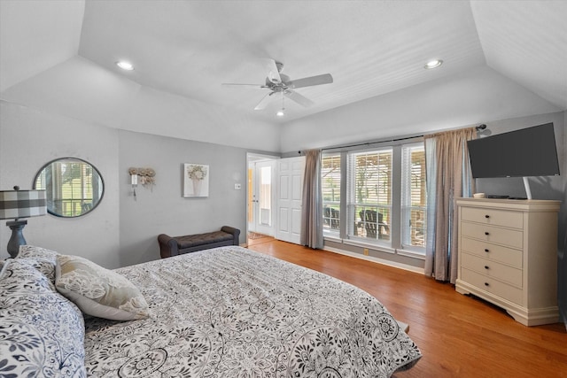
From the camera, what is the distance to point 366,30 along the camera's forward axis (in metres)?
2.26

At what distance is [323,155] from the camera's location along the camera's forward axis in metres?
5.00

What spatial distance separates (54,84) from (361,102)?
14.4 feet

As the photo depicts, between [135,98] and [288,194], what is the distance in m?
3.52

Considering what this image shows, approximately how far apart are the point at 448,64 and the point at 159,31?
11.0 ft

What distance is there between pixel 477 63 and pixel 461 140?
951 mm

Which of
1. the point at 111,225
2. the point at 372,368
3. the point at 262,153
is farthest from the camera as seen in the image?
the point at 262,153

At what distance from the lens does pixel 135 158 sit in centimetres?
368

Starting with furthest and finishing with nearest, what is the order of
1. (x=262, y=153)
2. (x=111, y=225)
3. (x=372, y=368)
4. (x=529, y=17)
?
1. (x=262, y=153)
2. (x=111, y=225)
3. (x=529, y=17)
4. (x=372, y=368)

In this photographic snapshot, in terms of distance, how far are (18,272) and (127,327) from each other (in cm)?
52

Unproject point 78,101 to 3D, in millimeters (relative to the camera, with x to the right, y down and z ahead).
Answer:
(-2628, -1124, 2961)

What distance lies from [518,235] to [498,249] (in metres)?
0.26

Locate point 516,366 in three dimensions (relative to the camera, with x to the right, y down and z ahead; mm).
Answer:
(1759, 1347, 1748)

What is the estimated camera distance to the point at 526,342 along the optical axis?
79.7 inches

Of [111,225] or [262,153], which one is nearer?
[111,225]

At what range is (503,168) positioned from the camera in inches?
103

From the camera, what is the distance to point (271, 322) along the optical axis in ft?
3.89

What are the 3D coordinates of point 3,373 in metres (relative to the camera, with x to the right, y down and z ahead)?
(-0.64, 0.42, 0.53)

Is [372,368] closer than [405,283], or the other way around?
[372,368]

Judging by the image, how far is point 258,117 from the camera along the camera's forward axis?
5012 mm

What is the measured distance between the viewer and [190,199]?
434cm

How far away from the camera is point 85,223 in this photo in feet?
10.5

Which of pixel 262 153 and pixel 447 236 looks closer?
pixel 447 236
